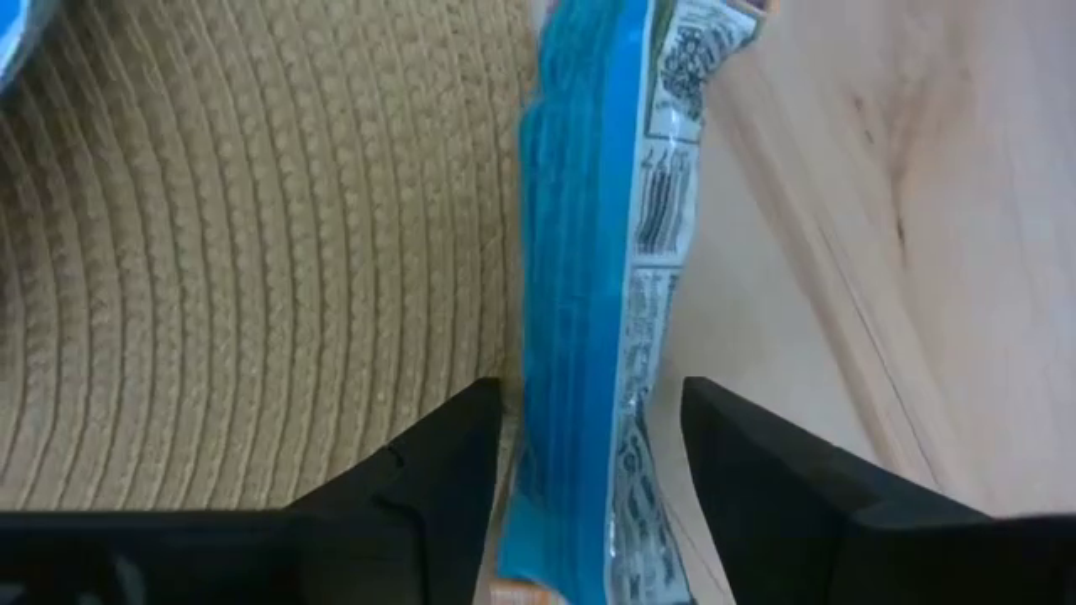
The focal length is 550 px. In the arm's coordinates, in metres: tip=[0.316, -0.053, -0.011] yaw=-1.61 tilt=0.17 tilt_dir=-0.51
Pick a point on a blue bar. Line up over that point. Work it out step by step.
Blue bar: pixel (589, 286)
Where the gripper would land: (593, 398)
Gap right in the picture ≈ -0.004 m
Gap up in the picture ≈ 0.027 m
Picture right, in the arm's axes = (cos(yaw), sin(yaw)) = (cos(-1.61), sin(-1.61)) = (-0.039, -0.999)
Picture up, in the arm's axes = (-sin(yaw), cos(yaw)) = (0.999, -0.039)
Move = gap right × picture right + gap up × picture up = -0.004 × (-0.039, -0.999) + 0.027 × (0.999, -0.039) = (0.027, 0.003) m
Target = tip + move = (0.316, -0.053) + (0.027, 0.003) = (0.343, -0.050) m
Length of the move = √(0.027² + 0.003²) = 0.027 m
Lined up before moving (within 0.02 m)? 0.027 ≥ 0.02, so no
